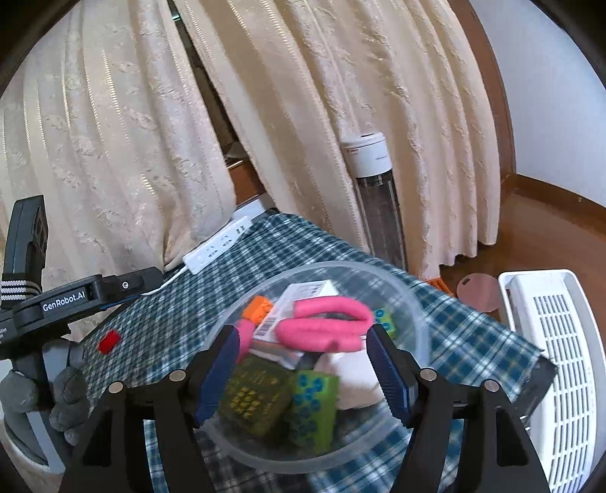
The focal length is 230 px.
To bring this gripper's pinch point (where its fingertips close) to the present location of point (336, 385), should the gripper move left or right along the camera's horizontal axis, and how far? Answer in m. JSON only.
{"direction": "right", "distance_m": 0.020}

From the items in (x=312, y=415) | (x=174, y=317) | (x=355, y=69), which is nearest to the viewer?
(x=312, y=415)

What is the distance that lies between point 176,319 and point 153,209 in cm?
27.8

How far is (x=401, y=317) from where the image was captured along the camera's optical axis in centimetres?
19.5

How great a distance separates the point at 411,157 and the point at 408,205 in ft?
0.599

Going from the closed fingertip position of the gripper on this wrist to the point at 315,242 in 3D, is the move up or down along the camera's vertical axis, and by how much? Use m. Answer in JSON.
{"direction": "up", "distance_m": 0.077}

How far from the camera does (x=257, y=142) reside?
51.3 centimetres

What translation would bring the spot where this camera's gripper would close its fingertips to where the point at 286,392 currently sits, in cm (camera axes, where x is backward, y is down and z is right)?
(-2.7, 5.7, -1.5)

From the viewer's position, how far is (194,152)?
0.385 metres

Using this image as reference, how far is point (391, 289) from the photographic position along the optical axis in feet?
0.699

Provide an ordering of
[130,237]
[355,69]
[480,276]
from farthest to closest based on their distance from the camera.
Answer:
[480,276]
[355,69]
[130,237]

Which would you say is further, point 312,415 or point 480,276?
point 480,276

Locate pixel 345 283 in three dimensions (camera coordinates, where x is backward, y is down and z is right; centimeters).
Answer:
(-27.4, 2.0, 4.9)

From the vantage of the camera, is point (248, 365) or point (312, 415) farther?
point (248, 365)

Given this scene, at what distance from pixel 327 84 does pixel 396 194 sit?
353 mm

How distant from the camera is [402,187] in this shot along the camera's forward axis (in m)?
0.743

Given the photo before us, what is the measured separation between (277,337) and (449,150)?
3.233ft

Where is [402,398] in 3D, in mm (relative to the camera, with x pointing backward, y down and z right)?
(-65, 44, 33)

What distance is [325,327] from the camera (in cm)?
18.4

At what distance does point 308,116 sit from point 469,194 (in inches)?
35.03

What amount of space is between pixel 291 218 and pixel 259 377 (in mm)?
397

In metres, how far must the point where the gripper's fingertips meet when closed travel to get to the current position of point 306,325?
0.054

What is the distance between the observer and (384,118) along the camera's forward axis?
0.617 meters

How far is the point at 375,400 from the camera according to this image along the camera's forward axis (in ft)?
0.449

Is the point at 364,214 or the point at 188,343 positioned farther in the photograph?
the point at 364,214

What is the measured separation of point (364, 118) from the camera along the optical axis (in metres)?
0.629

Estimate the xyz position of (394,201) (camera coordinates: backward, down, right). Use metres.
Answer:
(-0.606, -0.182, 0.254)
